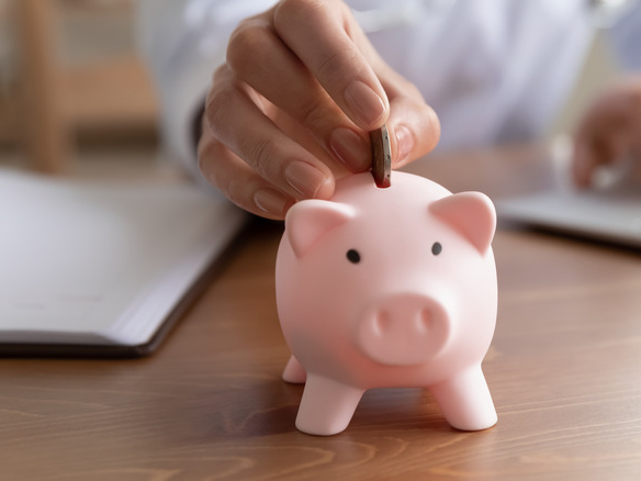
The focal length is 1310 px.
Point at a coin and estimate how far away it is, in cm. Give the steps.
Position in the image: (381, 156)
Edges: (379, 127), (382, 188)
Span in pixels = √((382 - 379)² + (188 - 127)²) = 61 px
Physical span ≈ 2.3 cm
Depth = focal length × physical span / span in pixels = 1310 × 2.3 / 61 = 49.4 cm
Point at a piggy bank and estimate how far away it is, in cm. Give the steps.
Position in the image: (388, 298)
Edges: (339, 432), (401, 172)
Span in pixels = √((401 - 339)² + (432 - 172)²) = 267 px
Physical span ≈ 9.9 cm
Depth = focal length × physical span / span in pixels = 1310 × 9.9 / 267 = 48.6 cm
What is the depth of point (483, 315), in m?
0.50
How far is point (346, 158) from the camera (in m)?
0.52
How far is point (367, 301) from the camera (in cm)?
47.5
